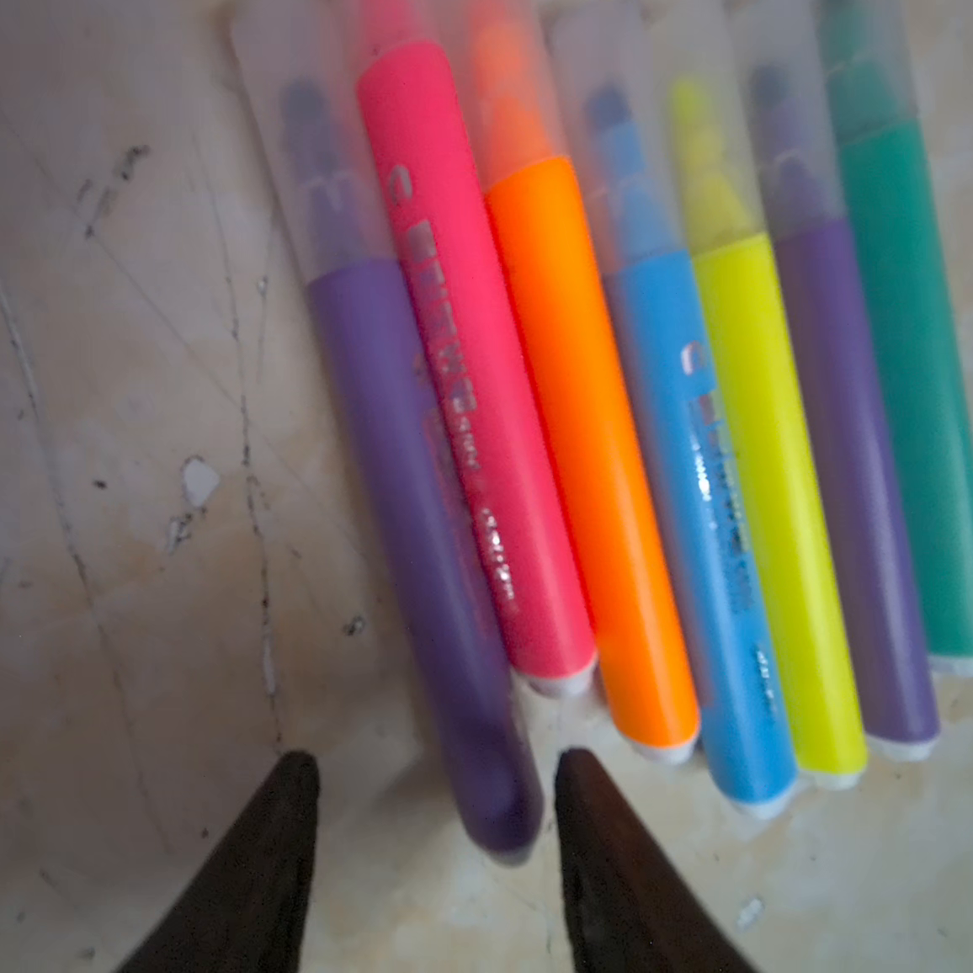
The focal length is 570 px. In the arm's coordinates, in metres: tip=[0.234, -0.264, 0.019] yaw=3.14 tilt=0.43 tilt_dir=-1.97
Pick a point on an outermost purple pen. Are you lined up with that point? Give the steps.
Outermost purple pen: at (404, 505)
Going straight down, the gripper lands at: (422, 746)
Gap right in the image ≈ -0.004 m
Gap up in the image ≈ 0.044 m
Image right, in the arm's axes = (cos(yaw), sin(yaw)) = (cos(3.14), sin(3.14)) = (-1.000, 0.002)
Image up, in the arm's axes = (-sin(yaw), cos(yaw)) = (-0.002, -1.000)
Move = gap right × image right + gap up × image up = -0.004 × (-1.000, 0.002) + 0.044 × (-0.002, -1.000) = (0.004, -0.044) m
Goal = tip + move = (0.234, -0.264) + (0.004, -0.044) = (0.238, -0.308) m
Distance to move = √(0.004² + (-0.044)²) = 0.044 m
Lined up (within 0.02 m)? 0.044 ≥ 0.02, so no
